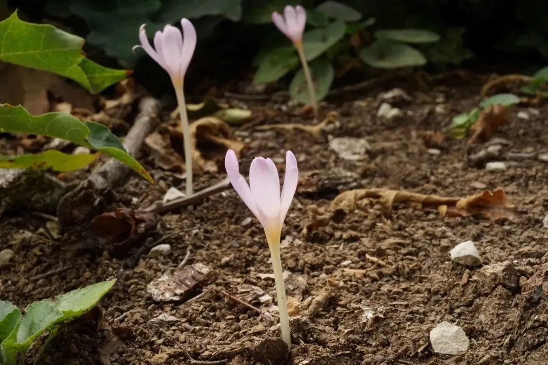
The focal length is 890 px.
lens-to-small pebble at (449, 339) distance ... 0.462 meters
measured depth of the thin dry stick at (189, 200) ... 0.598 meters
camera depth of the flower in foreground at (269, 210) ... 0.430 meters
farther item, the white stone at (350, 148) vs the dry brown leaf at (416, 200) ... the white stone
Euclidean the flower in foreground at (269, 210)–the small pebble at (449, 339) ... 0.119 meters
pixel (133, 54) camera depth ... 0.824 meters
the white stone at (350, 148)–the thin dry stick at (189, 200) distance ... 0.165 meters
